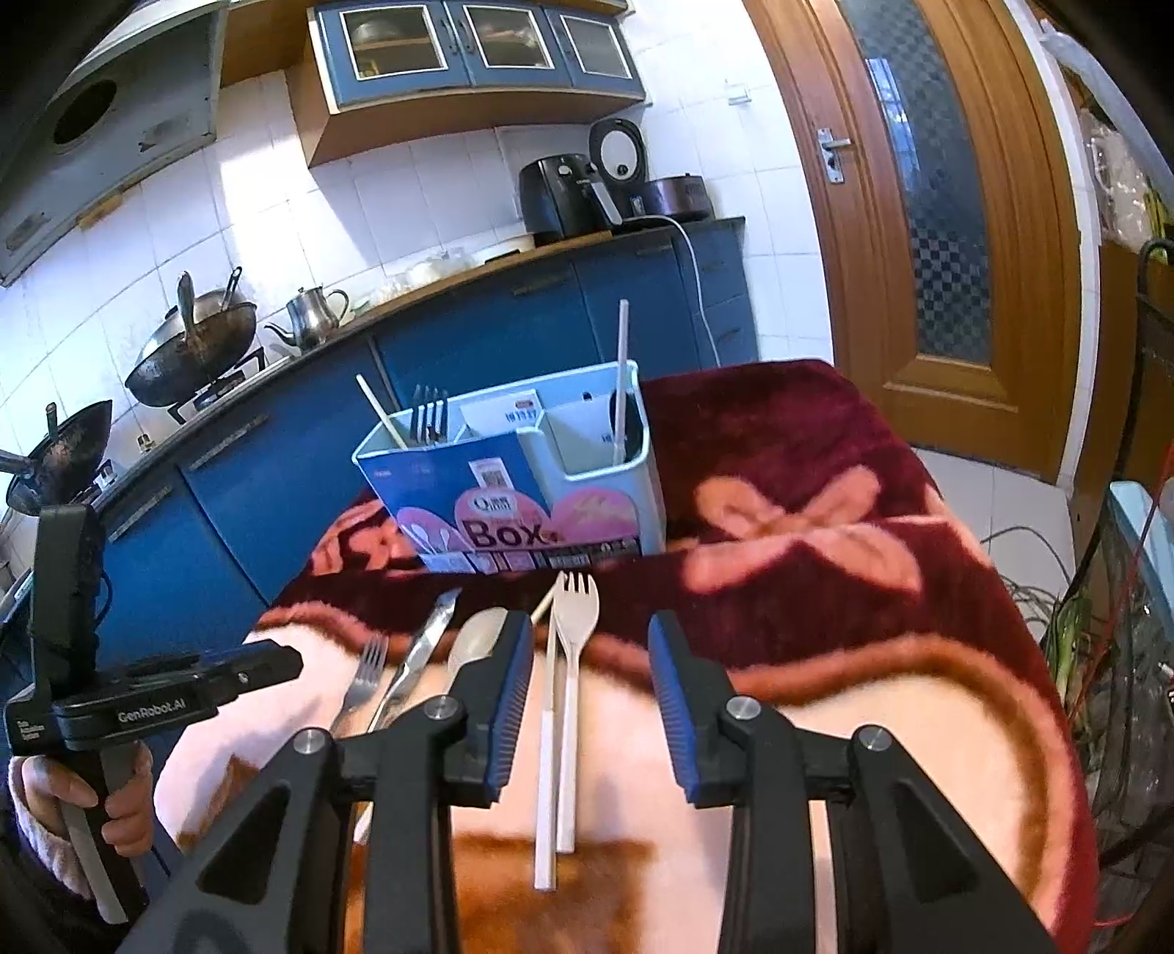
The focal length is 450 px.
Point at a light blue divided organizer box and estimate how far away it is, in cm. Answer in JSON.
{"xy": [523, 488], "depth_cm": 25.6}
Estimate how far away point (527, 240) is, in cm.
105.1
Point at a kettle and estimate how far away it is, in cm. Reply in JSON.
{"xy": [312, 316], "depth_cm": 86.0}
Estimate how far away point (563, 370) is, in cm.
93.1
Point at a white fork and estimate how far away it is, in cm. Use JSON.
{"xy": [577, 604], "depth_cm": 25.0}
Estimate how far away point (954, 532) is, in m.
0.21
